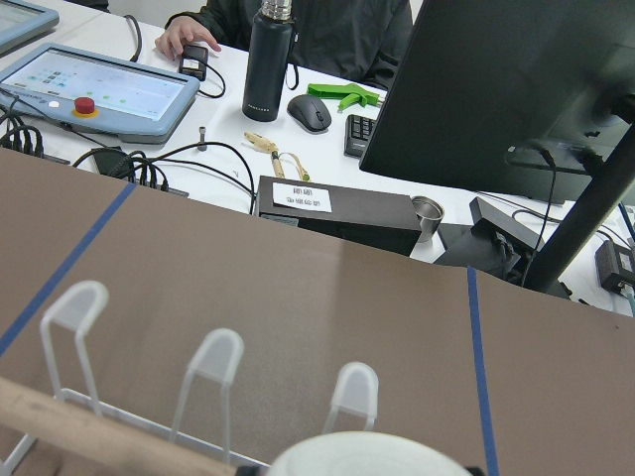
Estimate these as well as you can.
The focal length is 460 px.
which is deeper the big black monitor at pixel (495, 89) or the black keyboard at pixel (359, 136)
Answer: black keyboard
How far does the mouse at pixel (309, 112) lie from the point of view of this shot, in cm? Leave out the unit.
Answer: 89.8
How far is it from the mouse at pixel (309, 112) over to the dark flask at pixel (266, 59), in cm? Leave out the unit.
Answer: 13.7
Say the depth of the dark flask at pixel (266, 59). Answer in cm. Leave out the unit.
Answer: 80.2
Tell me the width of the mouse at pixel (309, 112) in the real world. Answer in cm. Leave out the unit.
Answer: 6.7
